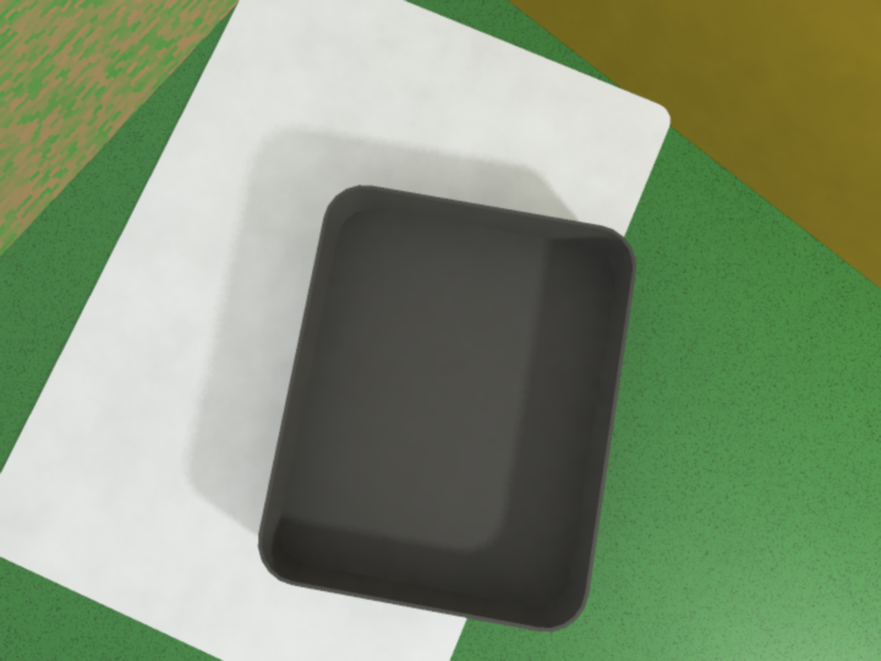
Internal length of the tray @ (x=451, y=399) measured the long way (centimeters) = 29.5
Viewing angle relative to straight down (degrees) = 7
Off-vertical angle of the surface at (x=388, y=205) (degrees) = 1
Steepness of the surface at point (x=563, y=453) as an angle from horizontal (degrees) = 0
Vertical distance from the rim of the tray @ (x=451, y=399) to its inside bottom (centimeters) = 5.2
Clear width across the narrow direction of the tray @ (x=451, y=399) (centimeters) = 23.5
